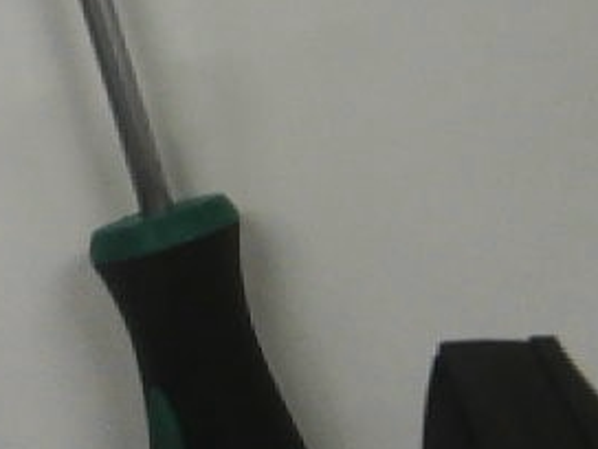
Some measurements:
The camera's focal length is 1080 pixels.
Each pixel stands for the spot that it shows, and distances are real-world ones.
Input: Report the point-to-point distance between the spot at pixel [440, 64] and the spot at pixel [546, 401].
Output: Straight line: 12.6 cm.
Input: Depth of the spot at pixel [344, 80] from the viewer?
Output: It's about 21.6 cm away.
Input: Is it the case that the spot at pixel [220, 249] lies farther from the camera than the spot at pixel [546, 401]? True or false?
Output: true
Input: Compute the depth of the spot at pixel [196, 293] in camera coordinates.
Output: Approximately 18.1 cm.
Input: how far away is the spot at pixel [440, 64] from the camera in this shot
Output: Depth: 21.7 cm.
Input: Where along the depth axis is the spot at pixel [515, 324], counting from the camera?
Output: Around 22.4 cm.
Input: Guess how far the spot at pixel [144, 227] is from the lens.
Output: Maybe 18.3 cm.
